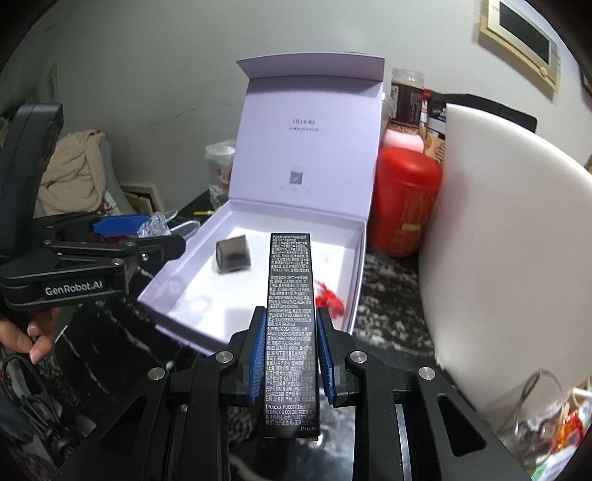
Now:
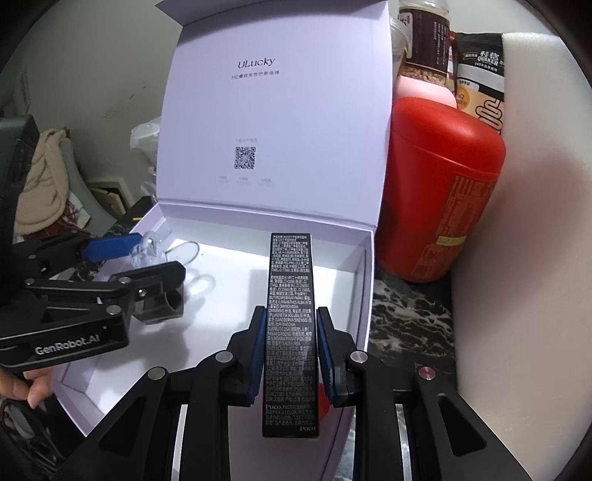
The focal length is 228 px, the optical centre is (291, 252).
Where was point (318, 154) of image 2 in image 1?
[337, 179]
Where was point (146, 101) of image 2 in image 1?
[193, 121]
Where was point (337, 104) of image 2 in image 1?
[348, 152]
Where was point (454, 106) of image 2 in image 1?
[419, 149]
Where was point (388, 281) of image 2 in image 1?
[376, 254]
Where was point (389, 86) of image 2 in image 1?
[377, 139]
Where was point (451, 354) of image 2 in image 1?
[418, 296]
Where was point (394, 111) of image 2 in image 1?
[379, 155]
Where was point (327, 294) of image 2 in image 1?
[338, 263]
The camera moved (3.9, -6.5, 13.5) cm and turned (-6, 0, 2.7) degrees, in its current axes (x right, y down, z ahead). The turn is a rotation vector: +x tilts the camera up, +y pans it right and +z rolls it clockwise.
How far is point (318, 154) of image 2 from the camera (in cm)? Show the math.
Match in image 1: (337, 179)
Lens distortion: too large to triangulate
Depth by eye ≈ 16.0 cm
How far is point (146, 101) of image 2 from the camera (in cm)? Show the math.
Match in image 1: (193, 121)
Lens distortion: too large to triangulate
Depth by eye ≈ 38.3 cm
